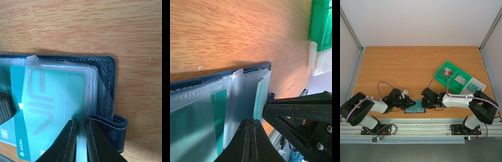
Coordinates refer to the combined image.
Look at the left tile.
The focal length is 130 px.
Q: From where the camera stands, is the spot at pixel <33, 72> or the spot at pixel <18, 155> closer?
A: the spot at pixel <33, 72>
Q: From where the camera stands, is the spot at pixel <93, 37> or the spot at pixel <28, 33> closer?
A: the spot at pixel <93, 37>
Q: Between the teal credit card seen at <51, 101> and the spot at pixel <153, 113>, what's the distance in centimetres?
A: 7.0 centimetres
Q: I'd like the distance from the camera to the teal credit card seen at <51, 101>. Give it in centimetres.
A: 10.0 centimetres
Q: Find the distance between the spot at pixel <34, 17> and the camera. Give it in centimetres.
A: 10.2 centimetres
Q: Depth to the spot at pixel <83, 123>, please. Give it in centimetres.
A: 9.5 centimetres
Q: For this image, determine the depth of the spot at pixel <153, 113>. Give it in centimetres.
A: 8.2 centimetres
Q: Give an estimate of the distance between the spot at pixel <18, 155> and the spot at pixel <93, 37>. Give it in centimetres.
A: 13.3 centimetres
